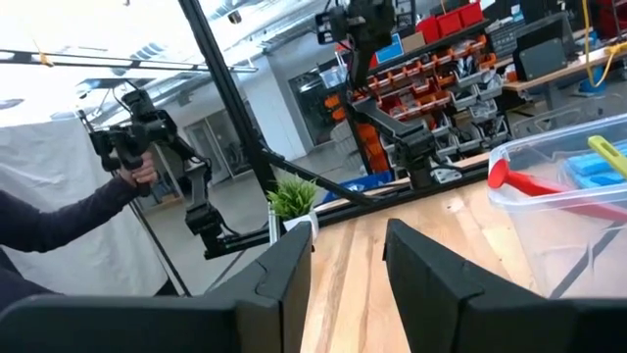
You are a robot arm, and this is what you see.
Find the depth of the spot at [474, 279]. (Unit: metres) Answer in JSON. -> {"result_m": 0.064}
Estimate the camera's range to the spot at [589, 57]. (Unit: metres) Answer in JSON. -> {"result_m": 1.878}
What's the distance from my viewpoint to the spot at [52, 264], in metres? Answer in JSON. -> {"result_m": 1.859}
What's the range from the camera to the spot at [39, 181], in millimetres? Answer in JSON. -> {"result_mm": 1940}
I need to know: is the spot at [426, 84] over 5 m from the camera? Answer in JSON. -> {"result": false}
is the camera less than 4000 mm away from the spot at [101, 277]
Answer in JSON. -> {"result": true}
